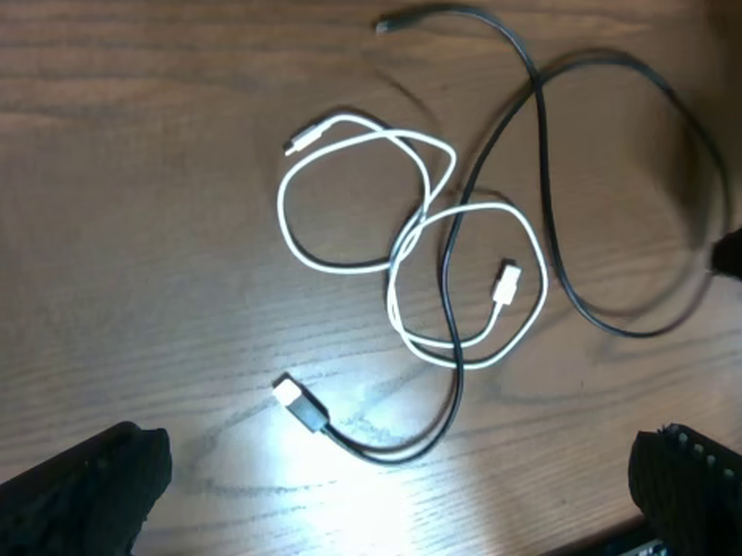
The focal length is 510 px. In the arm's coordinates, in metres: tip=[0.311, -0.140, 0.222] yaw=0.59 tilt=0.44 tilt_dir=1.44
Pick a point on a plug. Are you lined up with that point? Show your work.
Plug: pixel (303, 402)
Going straight down, the gripper lands at: (291, 281)
Offset right in the picture: about 0.006 m
Offset up in the picture: about -0.077 m
Picture right, in the arm's axes = (cos(yaw), sin(yaw)) = (cos(0.59), sin(0.59)) = (0.831, 0.556)
Picture up, in the arm's axes = (-sin(yaw), cos(yaw)) = (-0.556, 0.831)
Move = offset right * picture right + offset up * picture up = 0.006 * (0.831, 0.556) + (-0.077) * (-0.556, 0.831) = (0.048, -0.061) m
New position = tip + move = (0.311, -0.140) + (0.048, -0.061) = (0.359, -0.201) m
Length of the move = sqrt(0.048^2 + (-0.061)^2) = 0.078 m
Lined up (within 0.02 m)? 0.078 >= 0.02, so no
